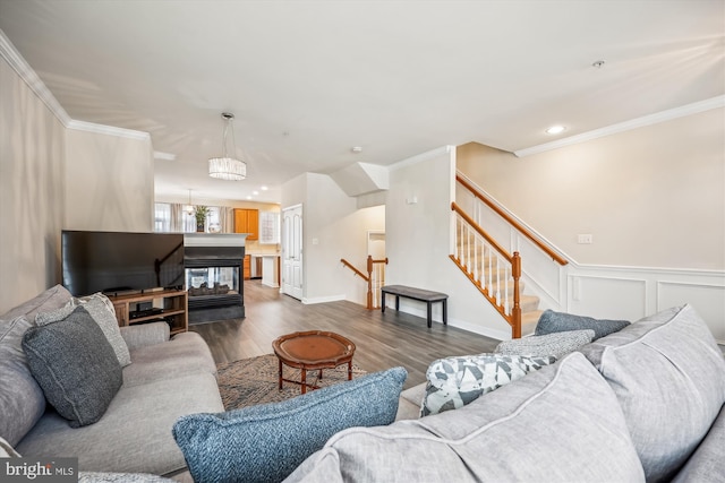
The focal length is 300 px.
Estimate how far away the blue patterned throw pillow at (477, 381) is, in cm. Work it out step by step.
Opposite edges: (424, 393), (556, 359)
Actual span ≈ 37.8 cm
Span in pixels = sqrt((556 - 424)^2 + (393 - 359)^2) = 136 px
Depth = focal length * actual span / span in pixels = 300 * 37.8 / 136 = 83.4 cm
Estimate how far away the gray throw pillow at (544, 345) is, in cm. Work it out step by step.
Opposite edges: (493, 352), (591, 342)
Actual span ≈ 36.7 cm
Span in pixels = sqrt((591 - 493)^2 + (352 - 342)^2) = 99 px
Depth = focal length * actual span / span in pixels = 300 * 36.7 / 99 = 111.2 cm
